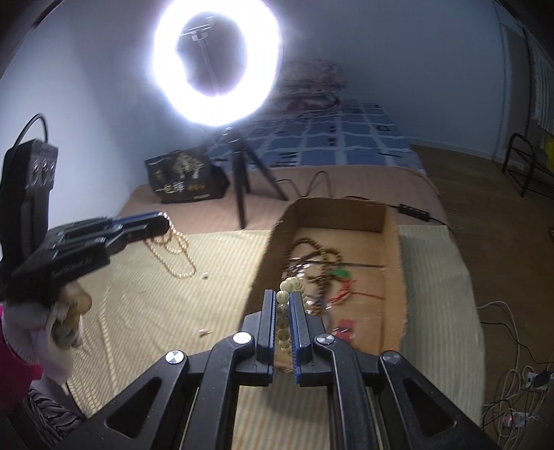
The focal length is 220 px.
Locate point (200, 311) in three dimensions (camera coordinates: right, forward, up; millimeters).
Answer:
(-122, 308, -135)

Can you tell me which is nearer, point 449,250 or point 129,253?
point 449,250

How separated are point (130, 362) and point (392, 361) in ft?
1.272

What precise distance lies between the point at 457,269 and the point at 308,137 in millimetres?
716

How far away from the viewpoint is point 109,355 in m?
0.254

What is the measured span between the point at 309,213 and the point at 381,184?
8.93 inches

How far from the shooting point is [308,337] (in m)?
0.077

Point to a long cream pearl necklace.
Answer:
(176, 249)

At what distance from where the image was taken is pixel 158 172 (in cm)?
54.4

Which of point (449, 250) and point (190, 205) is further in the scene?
point (190, 205)

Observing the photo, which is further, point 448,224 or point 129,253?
point 129,253

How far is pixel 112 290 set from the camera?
37.3cm

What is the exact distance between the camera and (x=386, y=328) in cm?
21.9

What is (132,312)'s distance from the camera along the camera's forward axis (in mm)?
323

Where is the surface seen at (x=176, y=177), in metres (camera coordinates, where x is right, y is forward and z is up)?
(-0.275, 0.540, 0.134)

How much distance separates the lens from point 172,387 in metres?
0.047

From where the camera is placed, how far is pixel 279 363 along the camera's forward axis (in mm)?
206

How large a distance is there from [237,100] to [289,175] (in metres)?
0.290
